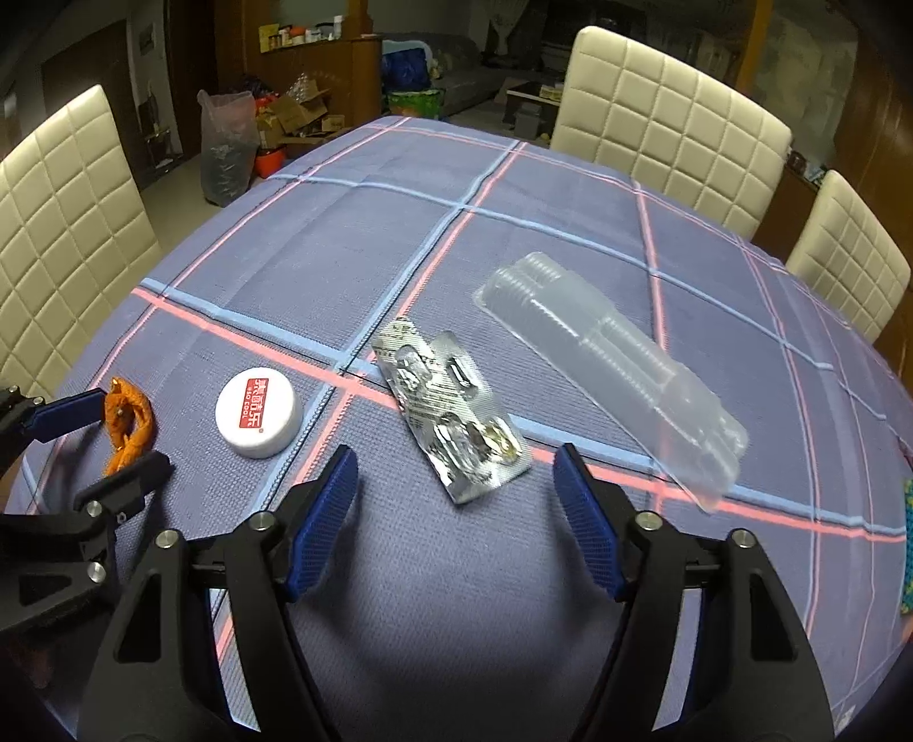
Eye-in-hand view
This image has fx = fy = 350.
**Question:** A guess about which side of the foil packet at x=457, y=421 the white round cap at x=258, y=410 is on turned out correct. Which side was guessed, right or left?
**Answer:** Left

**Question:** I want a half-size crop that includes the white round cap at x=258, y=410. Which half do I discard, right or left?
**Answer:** Right

